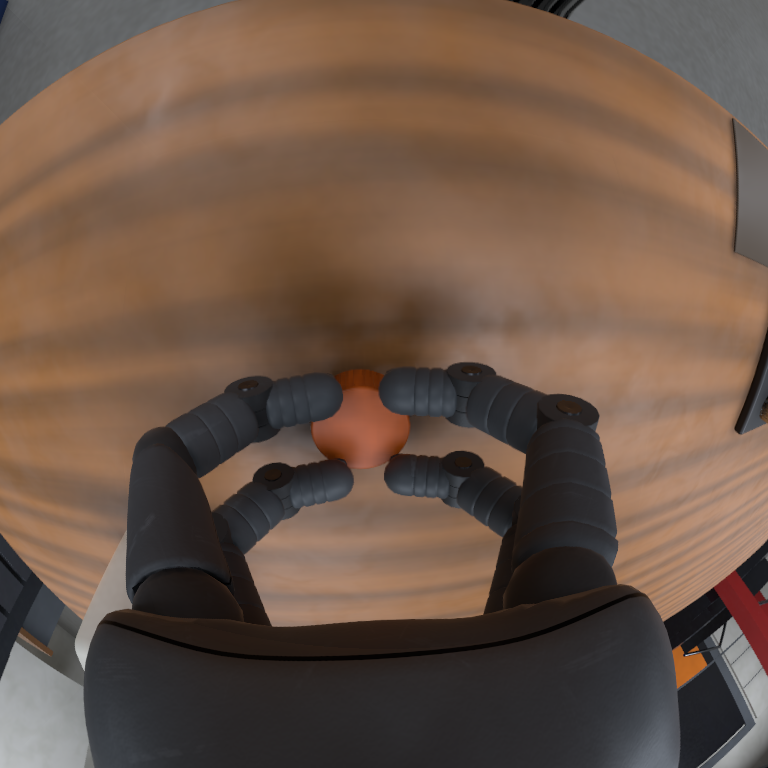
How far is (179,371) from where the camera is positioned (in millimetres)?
125

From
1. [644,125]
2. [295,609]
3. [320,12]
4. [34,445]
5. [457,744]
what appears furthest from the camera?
[295,609]

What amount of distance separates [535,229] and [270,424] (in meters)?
0.119

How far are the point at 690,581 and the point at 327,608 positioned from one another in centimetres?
71.0

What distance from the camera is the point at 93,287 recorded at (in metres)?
0.103

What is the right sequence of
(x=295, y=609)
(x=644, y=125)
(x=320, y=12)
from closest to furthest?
1. (x=320, y=12)
2. (x=644, y=125)
3. (x=295, y=609)

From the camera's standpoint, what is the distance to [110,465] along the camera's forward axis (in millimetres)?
144

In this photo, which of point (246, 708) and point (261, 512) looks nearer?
point (246, 708)

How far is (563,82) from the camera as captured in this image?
8.3cm

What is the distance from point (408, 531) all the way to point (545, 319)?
0.434ft

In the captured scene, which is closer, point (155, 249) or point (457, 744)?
point (457, 744)

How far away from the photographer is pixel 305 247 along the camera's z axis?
109mm

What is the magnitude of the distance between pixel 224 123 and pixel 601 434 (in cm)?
22.8

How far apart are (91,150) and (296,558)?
0.784ft

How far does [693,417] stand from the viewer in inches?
6.61

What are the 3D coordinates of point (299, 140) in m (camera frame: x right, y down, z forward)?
(-0.029, -0.083, 0.092)

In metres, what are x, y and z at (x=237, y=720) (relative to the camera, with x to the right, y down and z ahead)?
(-0.013, 0.030, 0.017)

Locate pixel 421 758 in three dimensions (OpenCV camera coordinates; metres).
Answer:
(0.003, 0.030, 0.015)

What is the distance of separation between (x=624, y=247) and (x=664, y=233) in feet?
0.103

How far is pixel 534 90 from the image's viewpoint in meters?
0.085

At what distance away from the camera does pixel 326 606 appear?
0.703 feet

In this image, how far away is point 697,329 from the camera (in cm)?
13.7

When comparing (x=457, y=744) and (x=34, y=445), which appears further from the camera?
(x=34, y=445)
